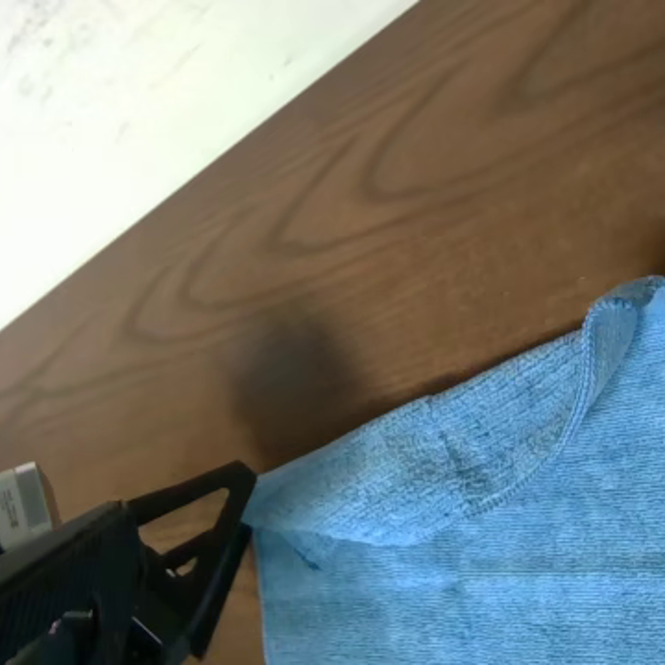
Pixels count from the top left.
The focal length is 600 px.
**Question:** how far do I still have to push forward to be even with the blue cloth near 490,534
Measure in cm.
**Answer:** About 16.0 centimetres.

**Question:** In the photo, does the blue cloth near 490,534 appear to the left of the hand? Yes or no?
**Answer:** no

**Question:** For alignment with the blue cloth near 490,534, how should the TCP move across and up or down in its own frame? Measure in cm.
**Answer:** Right: 3.4 centimetres / down: 14.8 centimetres.

